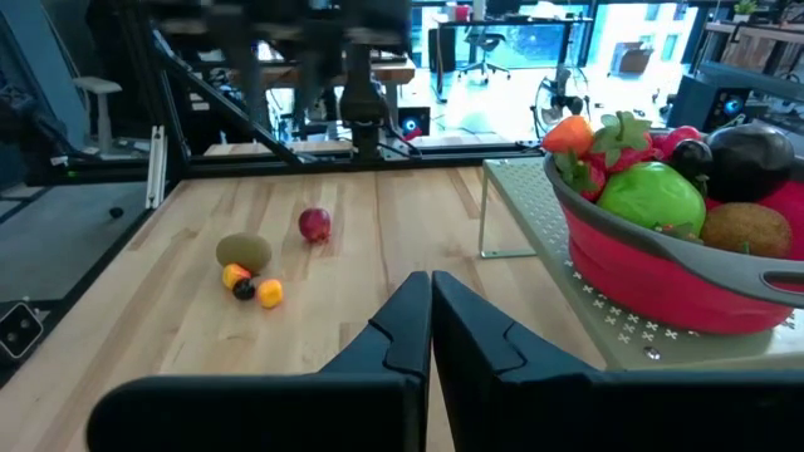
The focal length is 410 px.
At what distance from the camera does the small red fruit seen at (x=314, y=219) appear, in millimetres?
578
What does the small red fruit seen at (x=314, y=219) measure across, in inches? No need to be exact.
2
